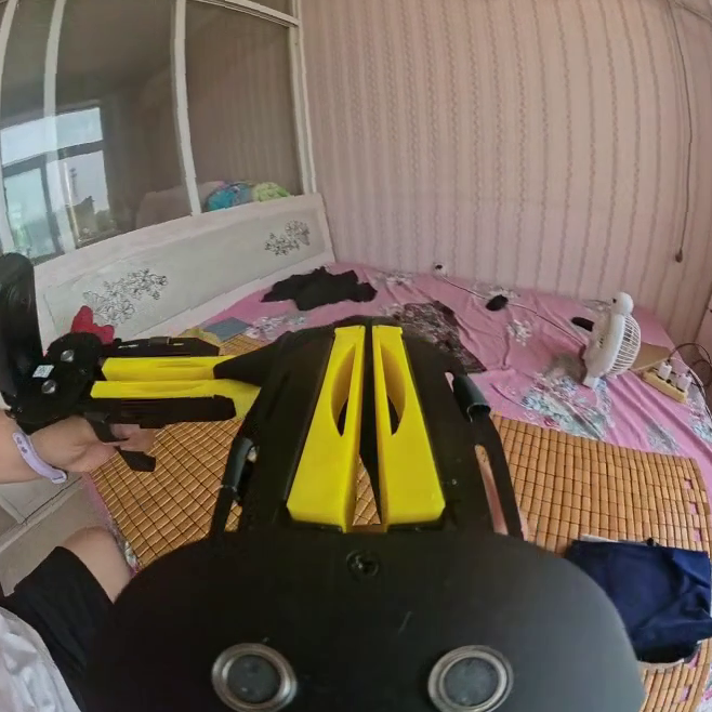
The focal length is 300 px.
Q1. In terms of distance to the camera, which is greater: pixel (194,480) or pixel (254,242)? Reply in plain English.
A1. Pixel (254,242).

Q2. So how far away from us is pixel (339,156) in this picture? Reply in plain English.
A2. Somewhere near 1.67 m.

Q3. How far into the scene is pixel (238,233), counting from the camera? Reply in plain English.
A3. Around 1.43 m.

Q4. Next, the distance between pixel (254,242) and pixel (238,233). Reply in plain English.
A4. roughly 0.11 m

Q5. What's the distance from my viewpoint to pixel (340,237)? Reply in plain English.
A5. Pixel (340,237) sits about 1.97 m away.

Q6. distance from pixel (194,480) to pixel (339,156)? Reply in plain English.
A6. roughly 1.89 m

